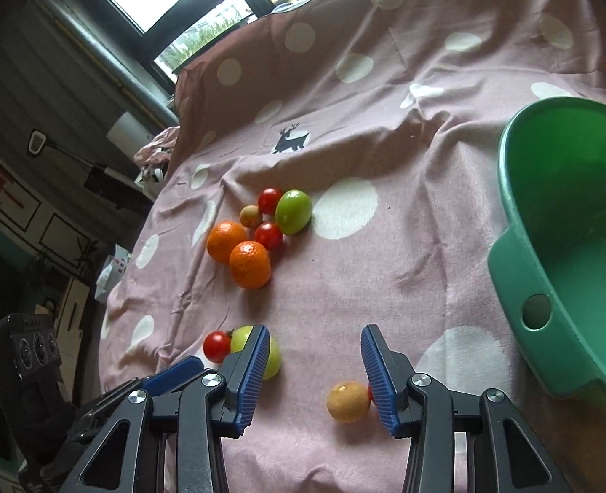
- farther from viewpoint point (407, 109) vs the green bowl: point (407, 109)
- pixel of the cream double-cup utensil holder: not in view
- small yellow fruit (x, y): (348, 401)
